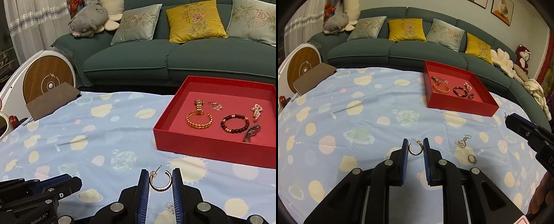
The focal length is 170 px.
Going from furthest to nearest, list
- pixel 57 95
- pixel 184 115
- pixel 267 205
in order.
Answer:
pixel 57 95, pixel 184 115, pixel 267 205

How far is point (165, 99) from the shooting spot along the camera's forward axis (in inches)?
18.21

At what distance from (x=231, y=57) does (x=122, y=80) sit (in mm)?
748

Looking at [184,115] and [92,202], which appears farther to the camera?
[184,115]

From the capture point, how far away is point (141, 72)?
1.05 meters

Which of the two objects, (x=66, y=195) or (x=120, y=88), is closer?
(x=66, y=195)

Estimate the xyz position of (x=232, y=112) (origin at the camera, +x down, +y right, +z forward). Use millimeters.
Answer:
(-2, 215, 357)

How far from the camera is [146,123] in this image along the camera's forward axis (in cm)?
39.1

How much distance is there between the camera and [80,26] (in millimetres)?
1218

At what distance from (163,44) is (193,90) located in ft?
2.50

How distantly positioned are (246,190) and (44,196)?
0.836ft

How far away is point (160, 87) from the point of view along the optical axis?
1.33 metres

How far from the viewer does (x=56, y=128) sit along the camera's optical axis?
0.46 metres

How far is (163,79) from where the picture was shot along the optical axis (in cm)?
105.9

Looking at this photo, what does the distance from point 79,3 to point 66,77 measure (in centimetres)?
92.2

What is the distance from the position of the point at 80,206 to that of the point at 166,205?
13.7 centimetres

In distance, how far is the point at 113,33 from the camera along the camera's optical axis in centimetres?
152.3

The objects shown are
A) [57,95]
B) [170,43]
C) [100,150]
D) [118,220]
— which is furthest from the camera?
[170,43]

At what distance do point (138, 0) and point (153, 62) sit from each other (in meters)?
0.98

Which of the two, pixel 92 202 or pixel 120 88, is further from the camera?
pixel 120 88

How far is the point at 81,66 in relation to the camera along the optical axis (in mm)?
1325

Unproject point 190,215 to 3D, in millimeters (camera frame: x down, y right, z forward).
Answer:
(47, 23, 65)

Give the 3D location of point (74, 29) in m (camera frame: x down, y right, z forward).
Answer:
(-0.673, -0.534, 1.241)
